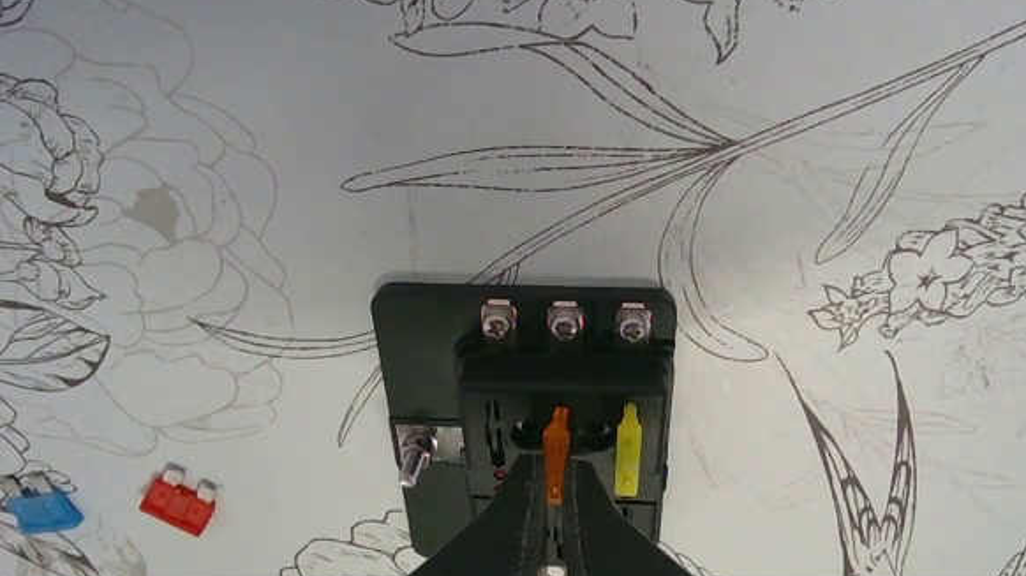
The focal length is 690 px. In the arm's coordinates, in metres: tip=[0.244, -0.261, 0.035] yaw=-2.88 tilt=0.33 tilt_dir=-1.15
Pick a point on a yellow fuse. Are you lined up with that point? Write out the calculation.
Yellow fuse: at (628, 443)
Going straight down, the gripper lands at: (540, 439)
Offset right in the picture: about 0.020 m
Offset up in the picture: about 0.003 m
Picture right, in the arm's axes = (cos(yaw), sin(yaw)) = (cos(-2.88), sin(-2.88)) = (-0.966, -0.259)
Picture up, in the arm's axes = (-sin(yaw), cos(yaw)) = (0.259, -0.966)
Move = offset right * picture right + offset up * picture up = 0.020 * (-0.966, -0.259) + 0.003 * (0.259, -0.966) = (-0.019, -0.008) m
Goal = tip + move = (0.244, -0.261) + (-0.019, -0.008) = (0.225, -0.269) m
Distance to move = sqrt((-0.019)^2 + (-0.008)^2) = 0.021 m
Lined up (within 0.02 m)? 0.021 >= 0.02, so no
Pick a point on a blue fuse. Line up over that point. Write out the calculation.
Blue fuse: at (41, 508)
Going straight down, the gripper lands at: (540, 439)
Offset right in the picture: about -0.156 m
Offset up in the picture: about -0.047 m
Picture right, in the arm's axes = (cos(yaw), sin(yaw)) = (cos(-2.88), sin(-2.88)) = (-0.966, -0.259)
Picture up, in the arm's axes = (-sin(yaw), cos(yaw)) = (0.259, -0.966)
Move = offset right * picture right + offset up * picture up = -0.156 * (-0.966, -0.259) + (-0.047) * (0.259, -0.966) = (0.139, 0.086) m
Goal = tip + move = (0.244, -0.261) + (0.139, 0.086) = (0.383, -0.175) m
Distance to move = sqrt(0.139^2 + 0.086^2) = 0.163 m
Lined up already (within 0.02 m)? 0.163 >= 0.02, so no
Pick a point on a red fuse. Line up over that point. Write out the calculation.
Red fuse: at (170, 501)
Going straight down, the gripper lands at: (540, 439)
Offset right in the picture: about -0.111 m
Offset up in the picture: about -0.041 m
Picture right, in the arm's axes = (cos(yaw), sin(yaw)) = (cos(-2.88), sin(-2.88)) = (-0.966, -0.259)
Picture up, in the arm's axes = (-sin(yaw), cos(yaw)) = (0.259, -0.966)
Move = offset right * picture right + offset up * picture up = -0.111 * (-0.966, -0.259) + (-0.041) * (0.259, -0.966) = (0.097, 0.068) m
Goal = tip + move = (0.244, -0.261) + (0.097, 0.068) = (0.341, -0.193) m
Distance to move = sqrt(0.097^2 + 0.068^2) = 0.118 m
Lined up already (within 0.02 m)? 0.118 >= 0.02, so no
